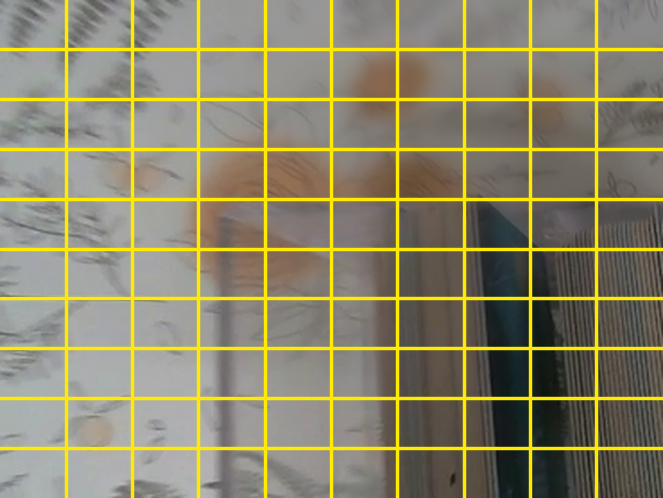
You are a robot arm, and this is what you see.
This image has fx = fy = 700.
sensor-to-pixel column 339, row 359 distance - 19.5cm
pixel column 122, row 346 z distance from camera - 20.6cm
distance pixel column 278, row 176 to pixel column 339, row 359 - 5.8cm
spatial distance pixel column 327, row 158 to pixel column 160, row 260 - 5.8cm
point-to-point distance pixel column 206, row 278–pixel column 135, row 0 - 9.7cm
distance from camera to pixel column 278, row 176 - 21.3cm
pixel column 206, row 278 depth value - 20.8cm
